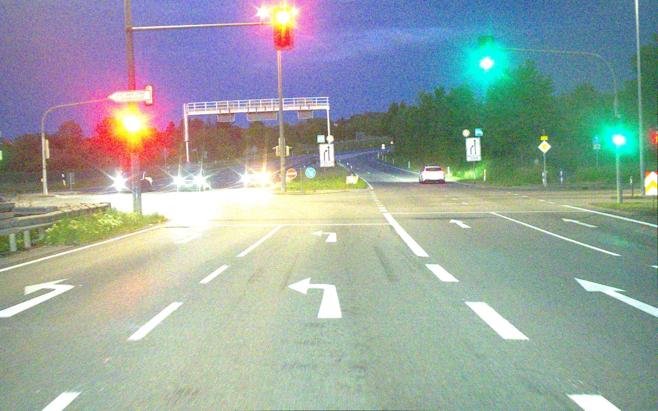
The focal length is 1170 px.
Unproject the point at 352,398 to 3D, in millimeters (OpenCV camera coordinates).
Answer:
(177, 1353, 8118)

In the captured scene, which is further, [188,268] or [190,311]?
[188,268]

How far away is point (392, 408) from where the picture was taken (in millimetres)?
7853

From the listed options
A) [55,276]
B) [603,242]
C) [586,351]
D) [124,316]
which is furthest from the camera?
[603,242]

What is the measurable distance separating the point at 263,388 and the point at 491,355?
2452 millimetres

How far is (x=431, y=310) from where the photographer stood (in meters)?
13.6

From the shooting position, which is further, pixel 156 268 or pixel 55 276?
pixel 156 268

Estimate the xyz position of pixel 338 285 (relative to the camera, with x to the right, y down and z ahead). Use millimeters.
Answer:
(159, 1178, 16642)

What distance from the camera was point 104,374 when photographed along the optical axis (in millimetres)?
9059

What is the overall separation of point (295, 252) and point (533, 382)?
15.0 metres

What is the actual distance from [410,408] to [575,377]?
1.90 metres

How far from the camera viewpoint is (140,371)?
9244 mm

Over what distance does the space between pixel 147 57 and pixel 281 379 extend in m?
30.3

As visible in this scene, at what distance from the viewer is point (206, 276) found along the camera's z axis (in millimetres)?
18114

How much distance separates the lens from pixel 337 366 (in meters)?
9.55

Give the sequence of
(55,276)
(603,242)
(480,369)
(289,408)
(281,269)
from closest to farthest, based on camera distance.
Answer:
(289,408) → (480,369) → (55,276) → (281,269) → (603,242)

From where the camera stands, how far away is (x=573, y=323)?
1238cm

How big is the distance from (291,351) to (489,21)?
36.2 m

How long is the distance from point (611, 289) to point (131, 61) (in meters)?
24.9

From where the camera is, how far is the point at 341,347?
1063cm

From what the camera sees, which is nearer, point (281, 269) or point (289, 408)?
point (289, 408)

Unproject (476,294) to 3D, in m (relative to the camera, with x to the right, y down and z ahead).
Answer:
(1.94, 1.20, 15.29)

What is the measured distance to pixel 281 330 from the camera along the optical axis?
1171 centimetres
